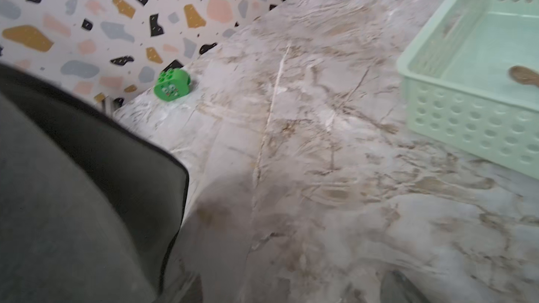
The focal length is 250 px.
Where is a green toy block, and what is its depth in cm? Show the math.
Pixel: (172, 85)
Opposite edges: (153, 90), (190, 79)
Apparent size = √((190 − 153)² + (90 − 79)²) = 39 px
True size ≈ 6.8 cm
Distance from the camera = focal length × true size ÷ apparent size = 250 × 6.8 ÷ 39 = 43.6 cm
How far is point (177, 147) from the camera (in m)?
0.39
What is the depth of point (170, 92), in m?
0.46
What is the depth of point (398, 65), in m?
0.23
